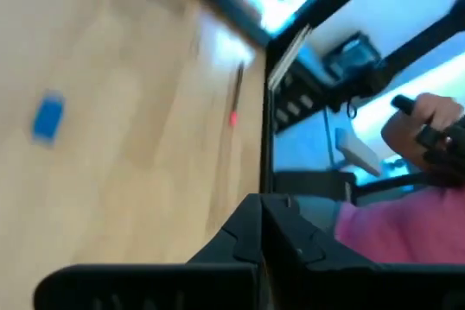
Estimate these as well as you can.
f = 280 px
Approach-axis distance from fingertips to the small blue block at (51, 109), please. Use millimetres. 206 mm.
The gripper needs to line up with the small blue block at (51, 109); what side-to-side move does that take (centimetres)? 20.8 cm to the left.
